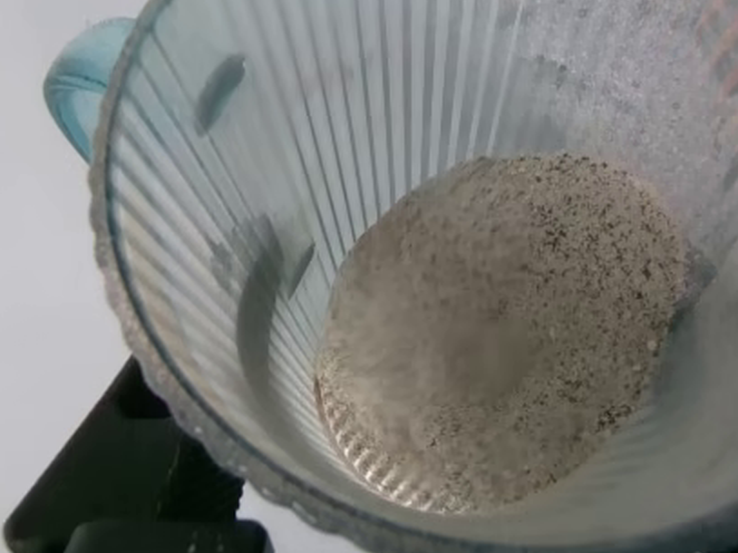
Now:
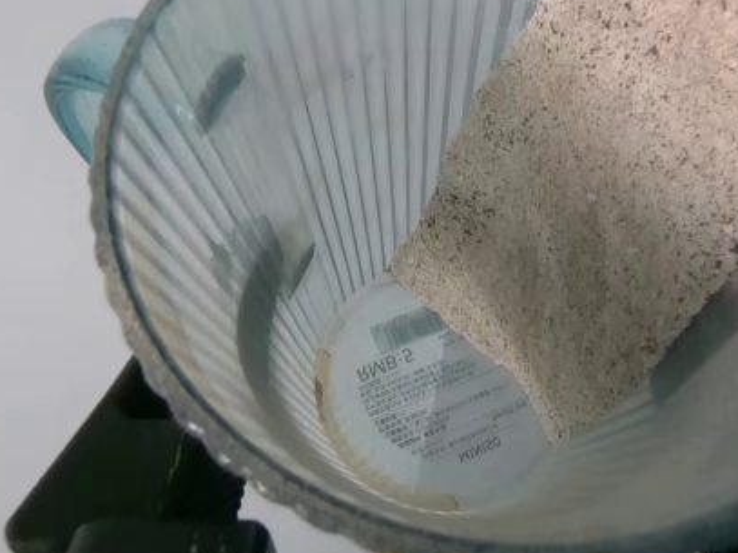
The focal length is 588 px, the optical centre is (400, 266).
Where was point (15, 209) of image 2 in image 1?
out of view
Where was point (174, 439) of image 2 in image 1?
on the gripper
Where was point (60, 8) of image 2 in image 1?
out of view
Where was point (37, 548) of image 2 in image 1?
on the gripper
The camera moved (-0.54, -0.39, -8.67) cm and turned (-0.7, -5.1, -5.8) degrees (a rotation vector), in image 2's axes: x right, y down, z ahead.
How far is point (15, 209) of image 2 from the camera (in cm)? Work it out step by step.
Match in image 1: out of view, so can't triangulate
Depth by eye ~ 34.5 cm
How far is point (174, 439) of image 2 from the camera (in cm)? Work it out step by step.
Match in image 1: it moves with the camera, so can't triangulate
Depth by eye ~ 7.6 cm
